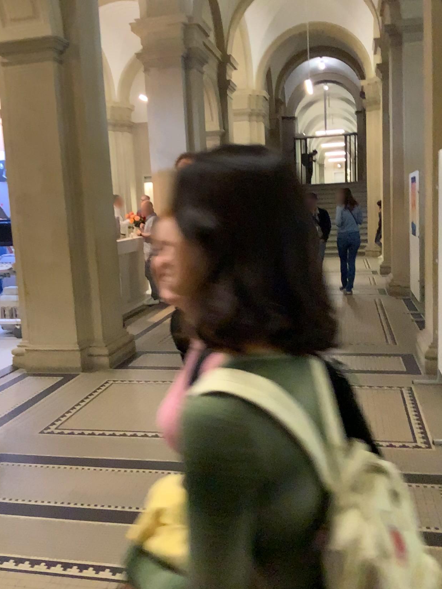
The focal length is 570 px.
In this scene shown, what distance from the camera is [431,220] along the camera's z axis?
4.67 metres

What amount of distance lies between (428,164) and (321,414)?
4.40 m

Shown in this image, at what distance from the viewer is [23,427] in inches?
166

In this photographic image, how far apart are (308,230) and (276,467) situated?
309 millimetres

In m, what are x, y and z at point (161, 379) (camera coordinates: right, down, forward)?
(-0.52, 0.75, 5.00)

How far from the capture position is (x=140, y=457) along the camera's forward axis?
366 cm

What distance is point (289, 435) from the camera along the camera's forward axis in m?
0.71

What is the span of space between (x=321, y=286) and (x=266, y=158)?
195mm

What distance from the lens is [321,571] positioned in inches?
29.9

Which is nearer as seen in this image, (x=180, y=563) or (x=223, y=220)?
(x=223, y=220)

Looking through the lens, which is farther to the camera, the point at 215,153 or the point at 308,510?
the point at 215,153

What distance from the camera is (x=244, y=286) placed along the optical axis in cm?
75

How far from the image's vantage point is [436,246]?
15.1ft

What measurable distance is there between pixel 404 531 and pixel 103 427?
11.8 ft

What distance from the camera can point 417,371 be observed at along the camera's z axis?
4.99m

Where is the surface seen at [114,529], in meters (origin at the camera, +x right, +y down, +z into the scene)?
(-0.52, 1.15, 2.83)

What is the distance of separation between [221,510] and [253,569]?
0.09 metres

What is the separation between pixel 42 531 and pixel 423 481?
2074mm

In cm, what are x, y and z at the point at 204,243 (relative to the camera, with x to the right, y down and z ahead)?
(-2, -7, 79)

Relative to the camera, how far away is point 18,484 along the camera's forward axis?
3.41 metres
